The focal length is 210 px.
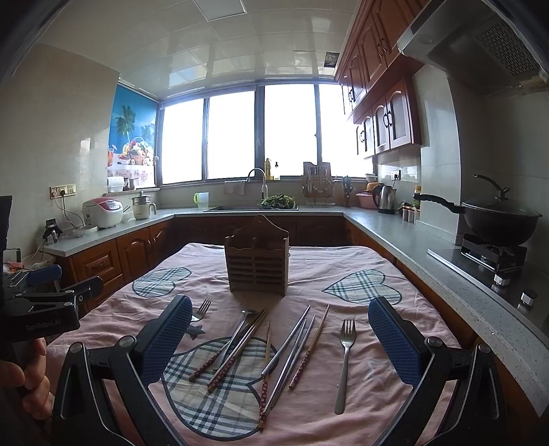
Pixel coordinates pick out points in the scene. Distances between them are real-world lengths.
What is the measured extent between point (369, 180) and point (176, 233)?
1.962 m

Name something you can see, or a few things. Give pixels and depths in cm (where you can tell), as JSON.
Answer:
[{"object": "spoon", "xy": [223, 355], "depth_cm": 29.0}, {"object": "stove", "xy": [493, 255]}, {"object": "wooden slatted utensil holder", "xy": [257, 266], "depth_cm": 48.7}]

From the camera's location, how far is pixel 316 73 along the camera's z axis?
1821mm

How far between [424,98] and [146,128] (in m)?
2.706

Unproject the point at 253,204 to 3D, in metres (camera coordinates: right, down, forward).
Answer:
(-0.263, -0.314, 2.112)

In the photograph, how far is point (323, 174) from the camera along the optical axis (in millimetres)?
1876

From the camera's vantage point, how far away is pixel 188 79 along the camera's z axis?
175.4 centimetres

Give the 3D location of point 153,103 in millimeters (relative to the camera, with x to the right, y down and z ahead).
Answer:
(-1603, -1687, 1962)

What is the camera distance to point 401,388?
194 millimetres

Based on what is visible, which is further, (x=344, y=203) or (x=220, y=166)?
(x=220, y=166)

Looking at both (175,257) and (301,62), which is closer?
(175,257)

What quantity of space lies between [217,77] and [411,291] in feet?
8.475

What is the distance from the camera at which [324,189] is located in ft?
6.184

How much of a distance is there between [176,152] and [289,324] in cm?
261.9

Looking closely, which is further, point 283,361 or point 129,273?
point 129,273

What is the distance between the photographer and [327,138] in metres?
2.125

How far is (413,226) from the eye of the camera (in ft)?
3.282

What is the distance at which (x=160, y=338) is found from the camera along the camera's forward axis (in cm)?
7.1
